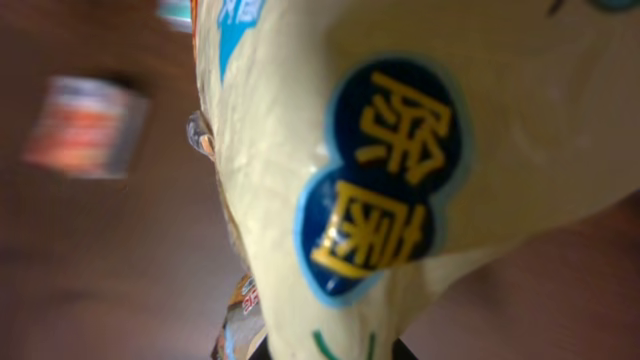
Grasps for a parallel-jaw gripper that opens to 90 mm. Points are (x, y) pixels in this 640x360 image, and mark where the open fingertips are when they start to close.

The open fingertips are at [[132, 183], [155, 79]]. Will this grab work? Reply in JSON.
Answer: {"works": false, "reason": "slips"}

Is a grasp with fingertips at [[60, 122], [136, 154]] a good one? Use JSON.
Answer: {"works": true}

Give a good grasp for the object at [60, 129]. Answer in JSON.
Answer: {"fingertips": [[107, 184], [114, 78]]}

